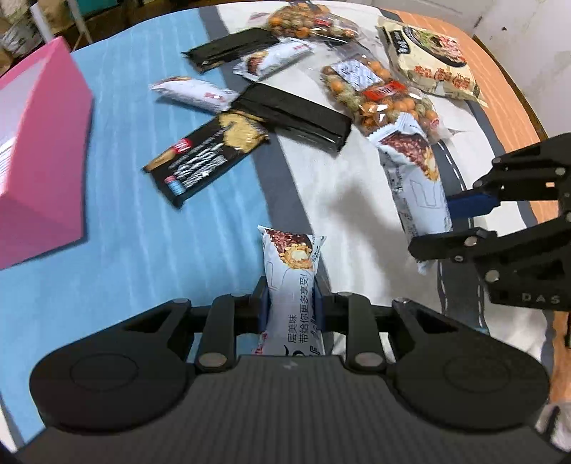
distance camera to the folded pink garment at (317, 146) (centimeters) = Not visible.
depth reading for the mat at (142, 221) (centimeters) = 21.8
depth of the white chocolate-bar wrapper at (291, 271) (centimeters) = 14.1
